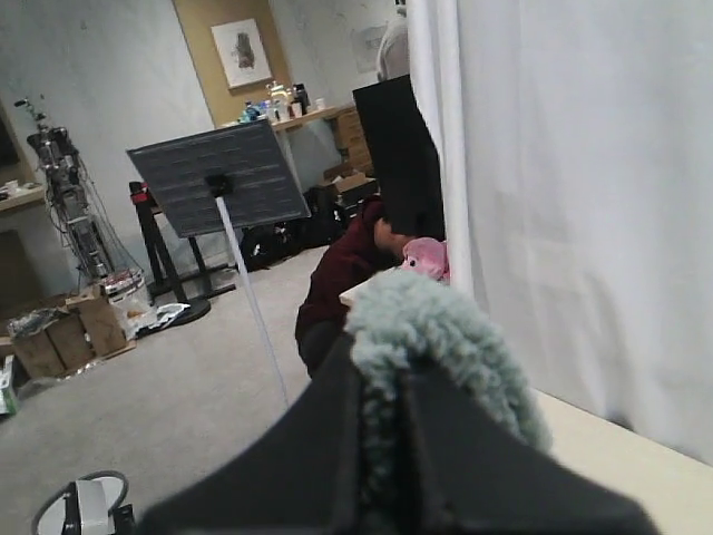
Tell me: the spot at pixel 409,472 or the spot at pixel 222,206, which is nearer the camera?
The spot at pixel 409,472.
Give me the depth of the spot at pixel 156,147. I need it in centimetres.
About 150 centimeters.
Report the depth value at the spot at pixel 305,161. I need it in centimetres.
About 528 centimeters.
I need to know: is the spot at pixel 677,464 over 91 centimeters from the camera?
No.
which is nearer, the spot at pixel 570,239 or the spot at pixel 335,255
The spot at pixel 570,239.
